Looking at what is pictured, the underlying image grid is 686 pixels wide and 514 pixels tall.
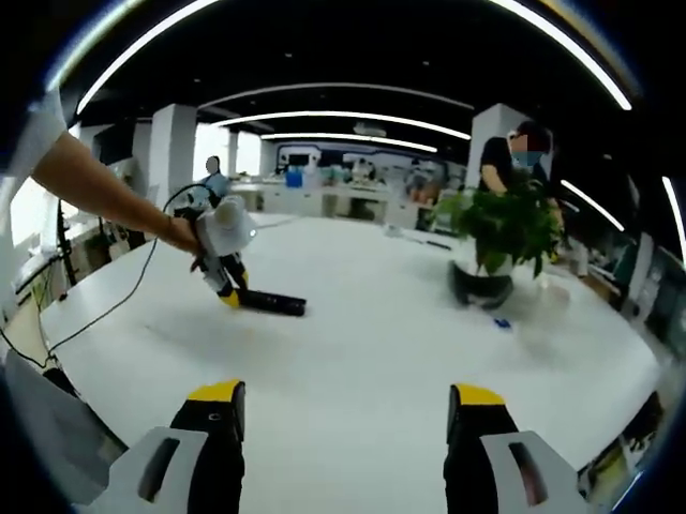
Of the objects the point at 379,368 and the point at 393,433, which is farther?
the point at 379,368

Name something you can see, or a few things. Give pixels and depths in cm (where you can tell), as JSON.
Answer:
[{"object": "table", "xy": [364, 353], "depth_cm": 32.5}, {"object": "person", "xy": [523, 161]}, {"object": "potted green plant", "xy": [498, 240], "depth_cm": 44.3}]

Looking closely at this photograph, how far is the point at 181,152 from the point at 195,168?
712 millimetres

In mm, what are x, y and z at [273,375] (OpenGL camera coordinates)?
(-93, -130, -268)

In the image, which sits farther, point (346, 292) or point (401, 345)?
point (346, 292)

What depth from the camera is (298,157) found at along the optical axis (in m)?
4.76

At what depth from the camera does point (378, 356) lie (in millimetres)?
323

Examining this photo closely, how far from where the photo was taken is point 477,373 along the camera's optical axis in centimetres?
28.9

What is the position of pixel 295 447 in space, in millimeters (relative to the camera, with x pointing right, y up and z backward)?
(-51, -176, -182)

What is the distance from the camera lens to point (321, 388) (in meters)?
0.26

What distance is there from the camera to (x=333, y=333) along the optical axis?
0.36 meters

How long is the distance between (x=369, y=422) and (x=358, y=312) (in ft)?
0.74

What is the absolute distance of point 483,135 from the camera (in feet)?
7.79

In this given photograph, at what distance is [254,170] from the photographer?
188.85 inches

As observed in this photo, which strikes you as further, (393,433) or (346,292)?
(346,292)

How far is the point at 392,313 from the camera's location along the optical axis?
0.43 metres

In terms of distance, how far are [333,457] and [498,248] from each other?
1.743 ft

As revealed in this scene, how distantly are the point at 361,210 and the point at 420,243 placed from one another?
350.7cm
